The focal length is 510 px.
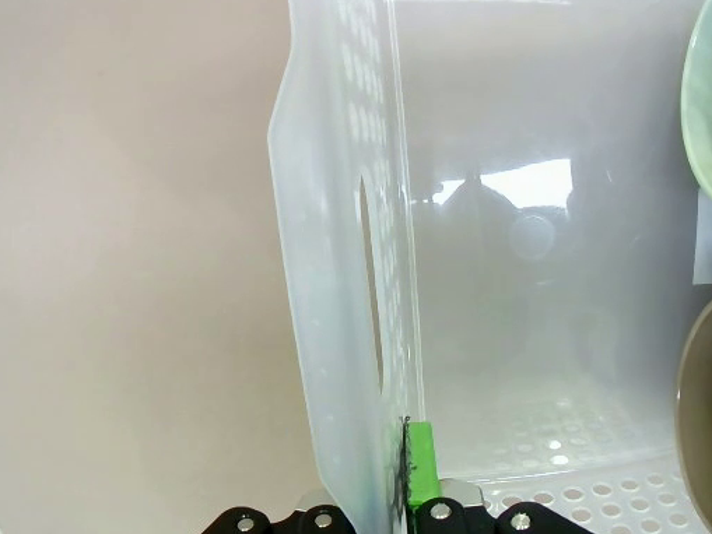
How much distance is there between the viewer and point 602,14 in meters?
0.18

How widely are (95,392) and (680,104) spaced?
32.5cm

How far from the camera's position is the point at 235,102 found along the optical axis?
0.20 meters

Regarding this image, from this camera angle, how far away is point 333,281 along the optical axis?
92mm

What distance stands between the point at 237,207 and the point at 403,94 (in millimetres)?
82

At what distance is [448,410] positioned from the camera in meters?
0.22

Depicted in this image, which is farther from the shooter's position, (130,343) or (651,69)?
(130,343)

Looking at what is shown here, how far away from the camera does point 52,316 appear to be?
249 millimetres

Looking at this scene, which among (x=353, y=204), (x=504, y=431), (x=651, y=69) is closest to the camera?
(x=353, y=204)

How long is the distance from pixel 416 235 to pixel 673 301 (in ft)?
0.41

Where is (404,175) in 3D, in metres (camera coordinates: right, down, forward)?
(0.020, -0.038, 0.204)

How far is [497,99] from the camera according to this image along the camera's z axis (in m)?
0.19

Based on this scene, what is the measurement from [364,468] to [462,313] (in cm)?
12.4

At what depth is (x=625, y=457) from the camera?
0.21 metres

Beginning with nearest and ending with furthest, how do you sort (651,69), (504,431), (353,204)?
(353,204), (651,69), (504,431)

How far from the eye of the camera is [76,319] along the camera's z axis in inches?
9.65

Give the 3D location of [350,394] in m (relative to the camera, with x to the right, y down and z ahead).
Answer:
(-0.001, 0.025, 0.097)

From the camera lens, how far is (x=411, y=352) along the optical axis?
8.44 inches

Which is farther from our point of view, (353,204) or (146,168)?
(146,168)

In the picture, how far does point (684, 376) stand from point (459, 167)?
0.13 metres

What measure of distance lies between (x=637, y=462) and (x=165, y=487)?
26.0 centimetres

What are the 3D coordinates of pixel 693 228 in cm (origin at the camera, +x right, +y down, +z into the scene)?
(15.0, -2.0, 19.1)

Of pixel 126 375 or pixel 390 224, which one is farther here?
pixel 126 375
